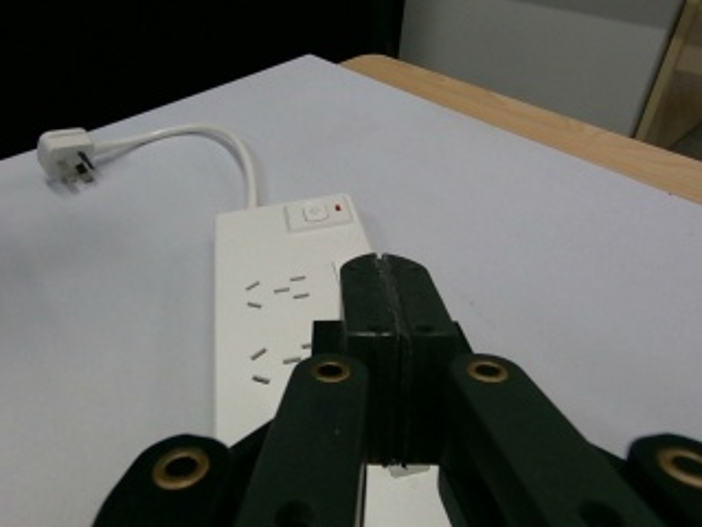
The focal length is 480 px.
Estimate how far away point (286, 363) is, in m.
0.205
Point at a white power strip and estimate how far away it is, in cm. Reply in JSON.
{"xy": [288, 244], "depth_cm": 26.4}
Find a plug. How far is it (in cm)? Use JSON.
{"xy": [64, 146], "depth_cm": 35.6}
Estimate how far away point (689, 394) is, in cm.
20.7
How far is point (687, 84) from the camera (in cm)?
127.8
